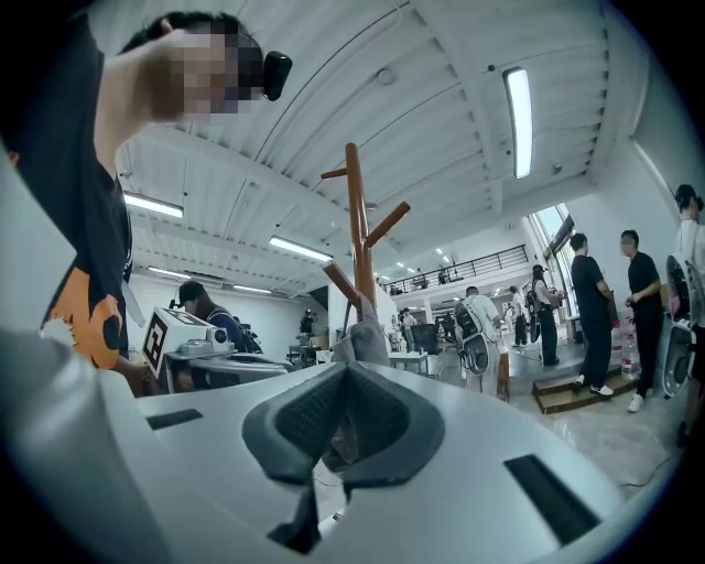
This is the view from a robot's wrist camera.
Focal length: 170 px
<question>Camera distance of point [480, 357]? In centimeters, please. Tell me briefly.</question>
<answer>Point [480, 357] lies at roughly 145 centimeters from the camera.</answer>
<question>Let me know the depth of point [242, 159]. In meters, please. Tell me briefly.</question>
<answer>From where the picture was taken, point [242, 159] is about 1.28 meters away.</answer>
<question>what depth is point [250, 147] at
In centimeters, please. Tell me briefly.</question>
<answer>The z-distance from the camera to point [250, 147] is 120 centimeters.</answer>
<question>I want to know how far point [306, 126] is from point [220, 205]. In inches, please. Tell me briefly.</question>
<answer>The vector from point [306, 126] to point [220, 205] has a length of 65 inches.</answer>
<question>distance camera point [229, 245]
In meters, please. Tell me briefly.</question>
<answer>The distance from the camera to point [229, 245] is 2.73 meters.</answer>
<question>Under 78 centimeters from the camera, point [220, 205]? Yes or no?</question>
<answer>No.</answer>
